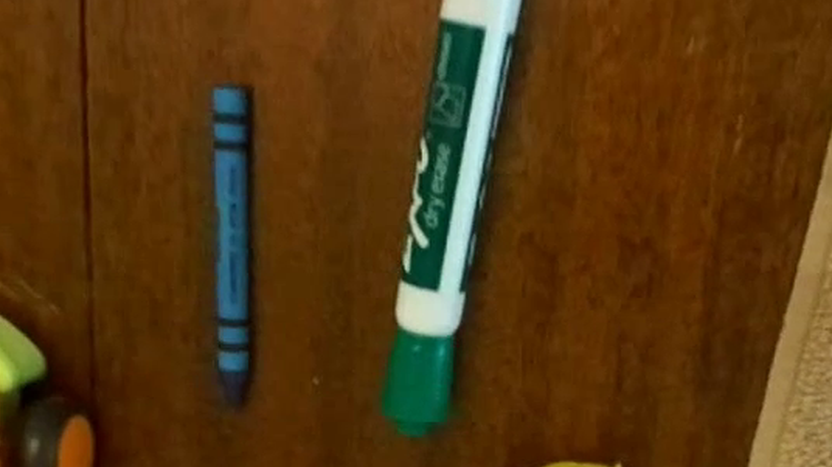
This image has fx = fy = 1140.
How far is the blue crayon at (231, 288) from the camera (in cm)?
30.4
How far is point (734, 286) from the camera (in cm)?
29.9
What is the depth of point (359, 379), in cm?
31.1
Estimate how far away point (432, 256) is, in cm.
28.3
